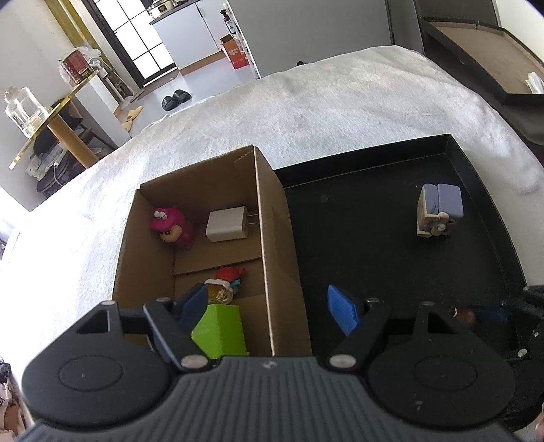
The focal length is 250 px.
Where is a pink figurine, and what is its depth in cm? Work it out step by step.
Position in the image: (170, 224)
Edges: (162, 240), (184, 216)
Apparent size = √((184 − 162)² + (240 − 216)²) = 33 px
Physical size ≈ 3.8 cm
Depth = focal length × physical size ÷ apparent size = 250 × 3.8 ÷ 33 = 28.8 cm
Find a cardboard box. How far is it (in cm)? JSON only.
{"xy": [153, 269], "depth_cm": 26.4}
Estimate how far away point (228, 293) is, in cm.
23.9
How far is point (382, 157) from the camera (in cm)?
28.6
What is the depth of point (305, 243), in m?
0.28
